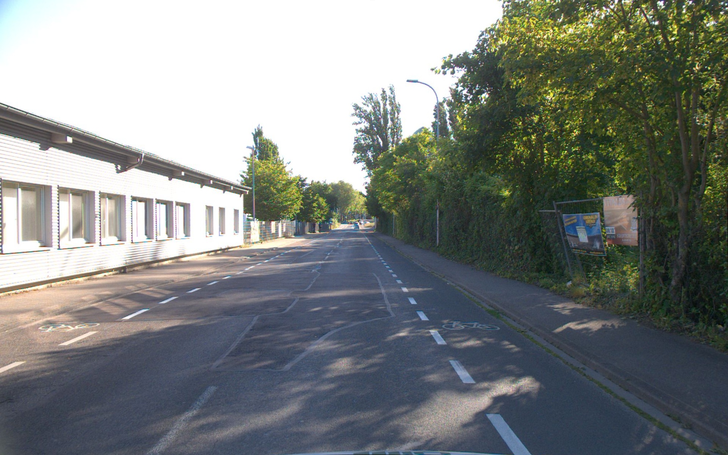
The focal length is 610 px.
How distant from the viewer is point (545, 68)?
369 inches

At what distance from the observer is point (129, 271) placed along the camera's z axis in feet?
66.8

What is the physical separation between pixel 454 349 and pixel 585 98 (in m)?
4.50

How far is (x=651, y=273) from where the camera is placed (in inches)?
381

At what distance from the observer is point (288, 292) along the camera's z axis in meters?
13.9

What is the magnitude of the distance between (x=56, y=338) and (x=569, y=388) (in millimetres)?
7222

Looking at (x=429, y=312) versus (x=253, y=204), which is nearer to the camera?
(x=429, y=312)

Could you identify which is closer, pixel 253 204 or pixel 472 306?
pixel 472 306

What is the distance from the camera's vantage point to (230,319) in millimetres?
10323

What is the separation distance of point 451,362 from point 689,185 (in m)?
5.42

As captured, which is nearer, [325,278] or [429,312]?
[429,312]

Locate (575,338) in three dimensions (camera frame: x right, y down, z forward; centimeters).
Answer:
(281, 149, 837)

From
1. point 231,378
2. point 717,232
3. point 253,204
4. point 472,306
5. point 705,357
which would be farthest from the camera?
point 253,204

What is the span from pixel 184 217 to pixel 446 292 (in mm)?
16562

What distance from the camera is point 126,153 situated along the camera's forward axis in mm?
18793

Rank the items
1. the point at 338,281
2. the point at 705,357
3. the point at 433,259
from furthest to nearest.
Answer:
the point at 433,259, the point at 338,281, the point at 705,357

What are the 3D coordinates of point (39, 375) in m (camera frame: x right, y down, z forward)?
(-3.56, 1.56, 6.60)

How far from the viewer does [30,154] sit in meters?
14.0

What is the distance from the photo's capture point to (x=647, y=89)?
8.91 m

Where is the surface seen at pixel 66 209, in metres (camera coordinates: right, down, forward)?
(-8.17, -0.37, 16.47)

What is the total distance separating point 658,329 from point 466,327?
2.75m

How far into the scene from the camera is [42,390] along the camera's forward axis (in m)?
5.96

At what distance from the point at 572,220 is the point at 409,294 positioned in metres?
3.82
